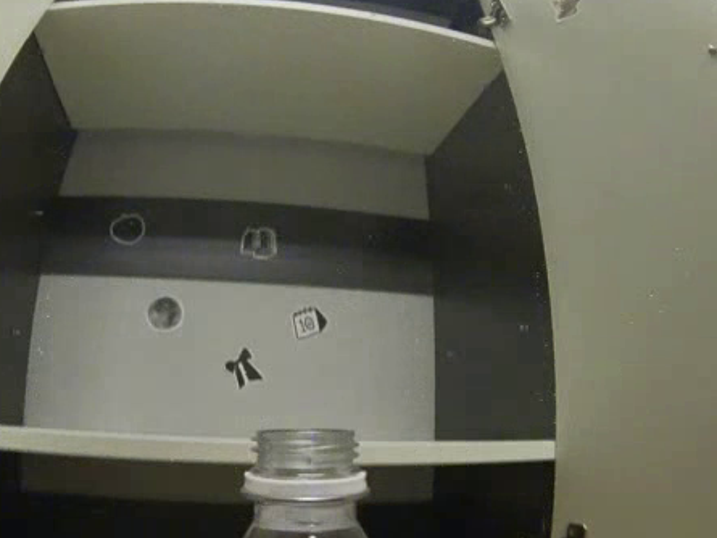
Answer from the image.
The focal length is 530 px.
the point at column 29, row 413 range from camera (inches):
19
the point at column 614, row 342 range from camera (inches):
12
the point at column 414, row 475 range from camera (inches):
22
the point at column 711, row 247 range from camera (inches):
10
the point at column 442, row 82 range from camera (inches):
23
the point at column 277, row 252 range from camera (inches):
25
